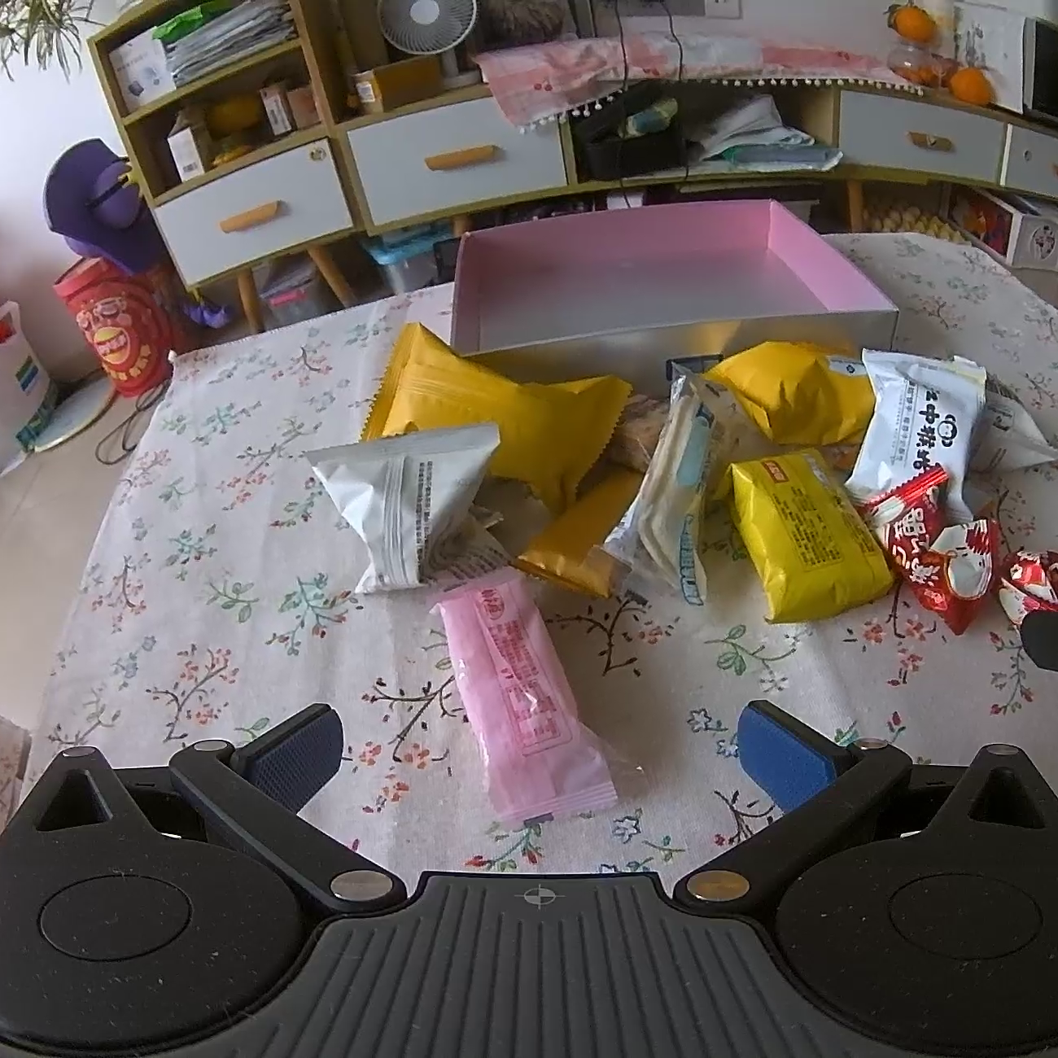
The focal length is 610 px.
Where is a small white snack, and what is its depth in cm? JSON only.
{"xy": [407, 490], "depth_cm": 22.5}
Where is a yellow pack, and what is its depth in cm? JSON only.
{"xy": [818, 560], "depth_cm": 21.0}
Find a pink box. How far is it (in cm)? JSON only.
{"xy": [619, 291], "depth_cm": 39.7}
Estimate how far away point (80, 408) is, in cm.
115.5
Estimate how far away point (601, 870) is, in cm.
17.7
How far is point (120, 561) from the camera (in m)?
0.31
